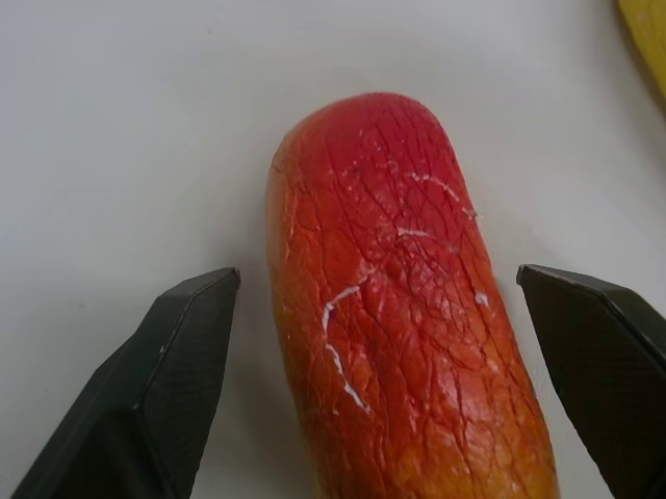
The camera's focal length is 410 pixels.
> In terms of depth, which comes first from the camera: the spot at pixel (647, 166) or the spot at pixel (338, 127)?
the spot at pixel (338, 127)
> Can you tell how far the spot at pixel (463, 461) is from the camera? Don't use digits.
six centimetres
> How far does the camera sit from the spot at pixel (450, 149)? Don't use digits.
nine centimetres
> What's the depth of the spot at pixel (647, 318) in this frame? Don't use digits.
seven centimetres
